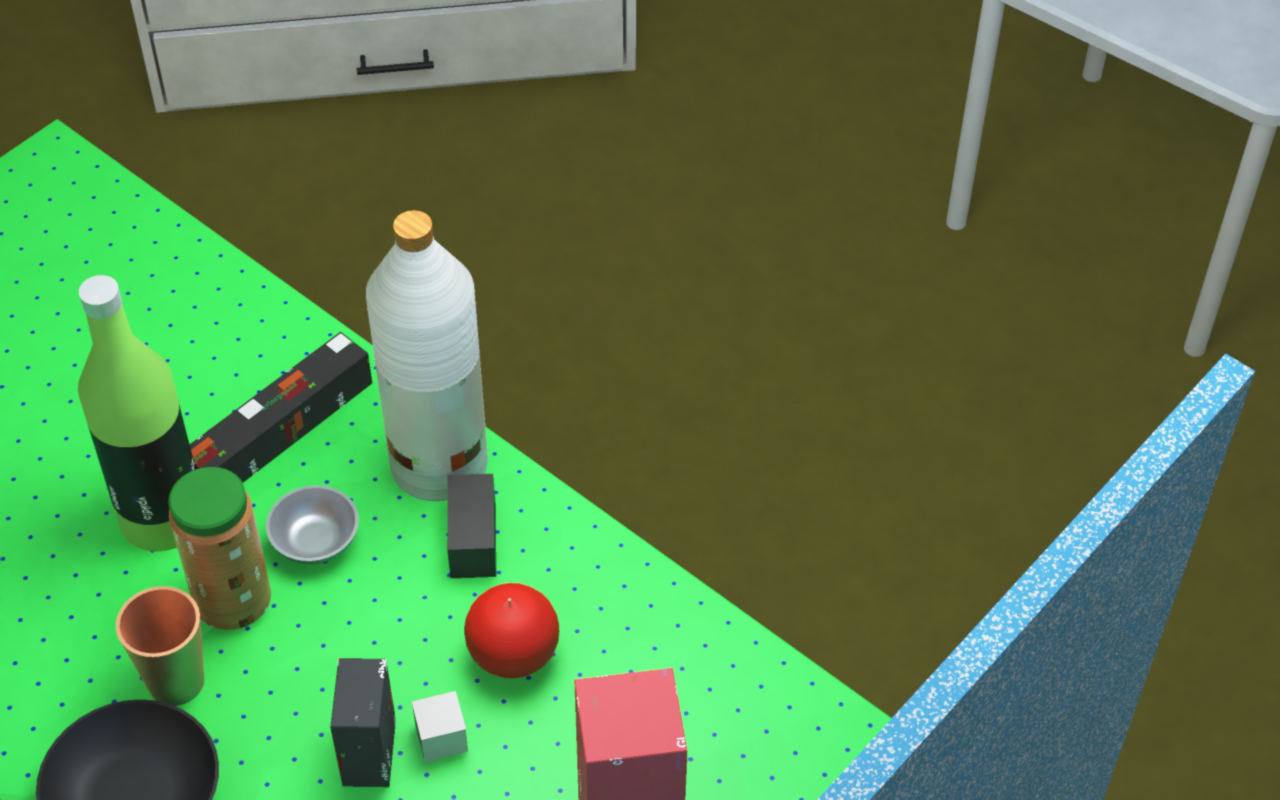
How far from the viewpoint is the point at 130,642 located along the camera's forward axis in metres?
1.788

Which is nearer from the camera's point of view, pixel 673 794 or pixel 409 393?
pixel 673 794

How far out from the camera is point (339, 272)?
3.069 m

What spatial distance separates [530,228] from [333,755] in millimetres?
1432

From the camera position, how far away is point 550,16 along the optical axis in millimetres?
3203

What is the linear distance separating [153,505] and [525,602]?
33.2cm

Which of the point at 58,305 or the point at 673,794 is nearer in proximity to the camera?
the point at 673,794

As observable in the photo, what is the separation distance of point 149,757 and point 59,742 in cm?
7.2

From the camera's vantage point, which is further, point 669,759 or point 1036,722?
point 669,759

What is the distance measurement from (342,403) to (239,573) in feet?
0.839

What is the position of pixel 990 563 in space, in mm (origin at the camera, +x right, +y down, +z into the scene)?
(439, 205, 2773)

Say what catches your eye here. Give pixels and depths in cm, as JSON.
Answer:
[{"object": "bottle", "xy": [427, 361], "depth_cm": 180.2}, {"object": "jar", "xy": [219, 547], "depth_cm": 177.0}]

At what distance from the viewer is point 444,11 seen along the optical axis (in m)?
3.174

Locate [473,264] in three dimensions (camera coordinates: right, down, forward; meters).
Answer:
(-0.232, -0.189, 3.080)

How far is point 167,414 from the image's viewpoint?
1801mm

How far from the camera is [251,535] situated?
1794mm

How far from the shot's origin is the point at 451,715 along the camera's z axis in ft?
5.834

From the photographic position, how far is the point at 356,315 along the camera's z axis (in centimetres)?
302.1
